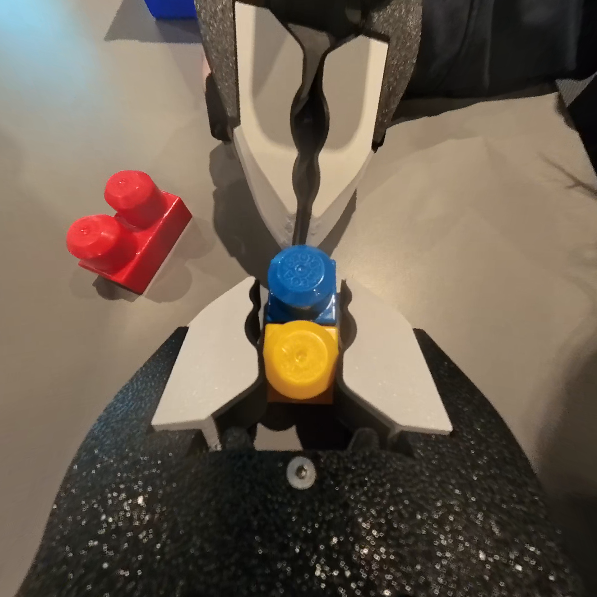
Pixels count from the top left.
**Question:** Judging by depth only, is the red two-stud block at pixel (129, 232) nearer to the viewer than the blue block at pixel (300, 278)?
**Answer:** No

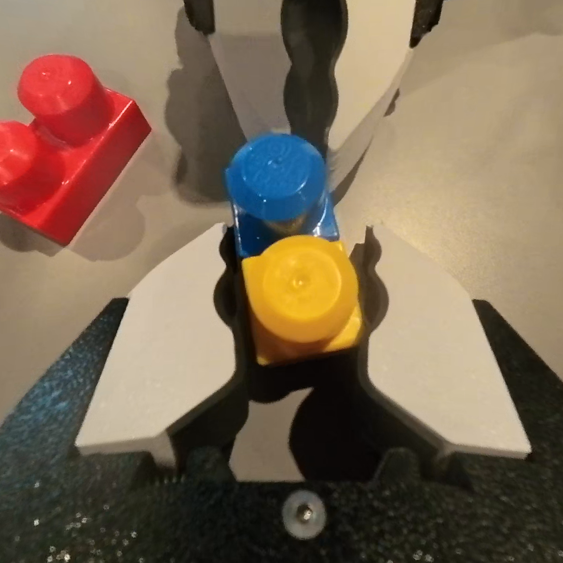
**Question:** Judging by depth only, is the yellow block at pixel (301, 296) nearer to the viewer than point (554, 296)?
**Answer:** Yes

